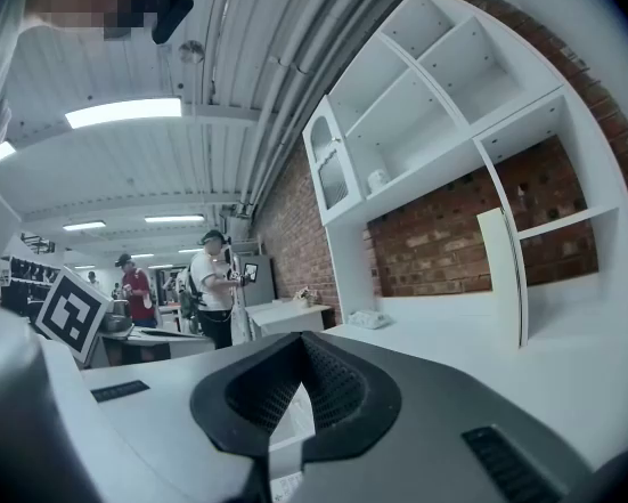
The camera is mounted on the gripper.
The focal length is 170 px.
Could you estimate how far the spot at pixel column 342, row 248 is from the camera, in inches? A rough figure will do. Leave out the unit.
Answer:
35
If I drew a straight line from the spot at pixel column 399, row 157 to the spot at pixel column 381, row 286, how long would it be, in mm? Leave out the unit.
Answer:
692
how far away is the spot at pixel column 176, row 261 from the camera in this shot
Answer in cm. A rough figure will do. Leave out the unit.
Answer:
342
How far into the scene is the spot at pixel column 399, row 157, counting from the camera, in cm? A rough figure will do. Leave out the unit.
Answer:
71
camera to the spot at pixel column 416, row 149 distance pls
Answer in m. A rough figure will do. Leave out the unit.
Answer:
0.63
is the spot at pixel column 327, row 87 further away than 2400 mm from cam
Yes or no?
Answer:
No
